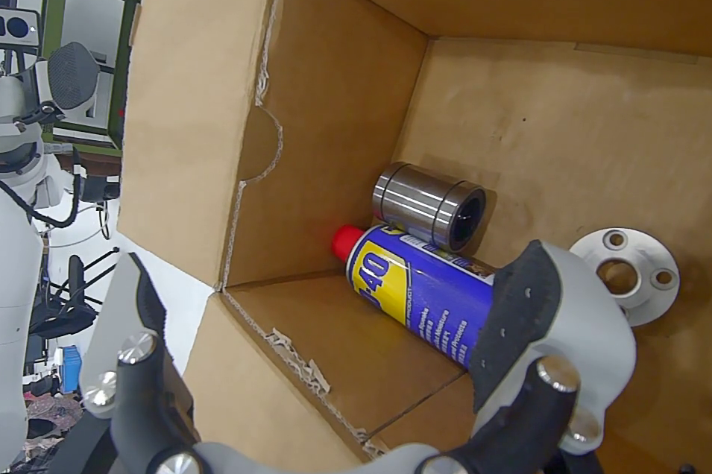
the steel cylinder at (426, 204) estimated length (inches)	3
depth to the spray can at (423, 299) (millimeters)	240
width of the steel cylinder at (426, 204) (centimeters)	5
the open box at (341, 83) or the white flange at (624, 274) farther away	open box
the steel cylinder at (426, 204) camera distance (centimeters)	25
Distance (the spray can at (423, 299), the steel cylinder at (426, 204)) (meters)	0.07
